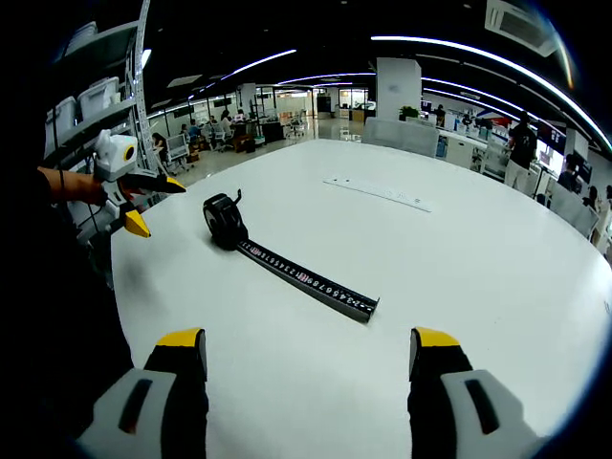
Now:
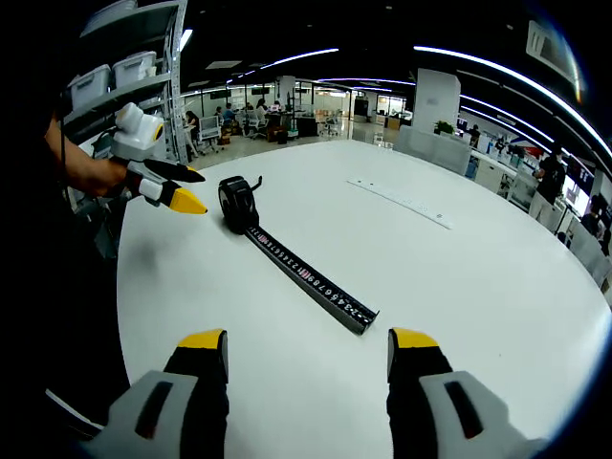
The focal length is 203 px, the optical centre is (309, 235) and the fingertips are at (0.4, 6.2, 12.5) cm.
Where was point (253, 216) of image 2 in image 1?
[242, 230]
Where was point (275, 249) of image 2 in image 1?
[270, 258]
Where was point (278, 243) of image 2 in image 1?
[272, 252]
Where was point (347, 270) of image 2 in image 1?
[339, 265]
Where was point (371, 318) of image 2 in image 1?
[373, 306]
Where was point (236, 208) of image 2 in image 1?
[224, 226]
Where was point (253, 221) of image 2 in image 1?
[243, 235]
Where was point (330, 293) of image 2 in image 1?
[330, 290]
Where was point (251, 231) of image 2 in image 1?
[242, 246]
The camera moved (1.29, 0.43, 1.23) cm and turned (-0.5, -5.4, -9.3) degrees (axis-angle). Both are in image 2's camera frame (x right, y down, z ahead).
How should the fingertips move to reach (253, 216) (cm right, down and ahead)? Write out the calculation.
Match in image 1: (242, 230)
Lens distortion: too large to triangulate
Estimated depth: about 32.5 cm
Right of the camera: about -9.2 cm
Down from the camera: about -3.2 cm
From the fingertips = (right, down, depth) - fingertips = (-9.2, -3.2, 32.5) - (0.4, 6.2, 12.5) = (-9.6, -9.4, 20.0) cm
Is that point where the fingertips would close? no
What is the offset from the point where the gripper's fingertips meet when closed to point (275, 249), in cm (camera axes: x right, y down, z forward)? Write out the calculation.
Match in image 1: (270, 258)
Lens distortion: too large to triangulate
Estimated depth: about 28.8 cm
Right of the camera = (x - centre x) * depth / focal length = (275 - 309) * 28.8 / 203 = -4.8 cm
Down from the camera = (y - centre y) * depth / focal length = (249 - 235) * 28.8 / 203 = 2.0 cm
From the fingertips = (right, down, depth) - fingertips = (-4.8, 2.0, 28.8) - (0.4, 6.2, 12.5) = (-5.2, -4.2, 16.3) cm
Is that point where the fingertips would close? no
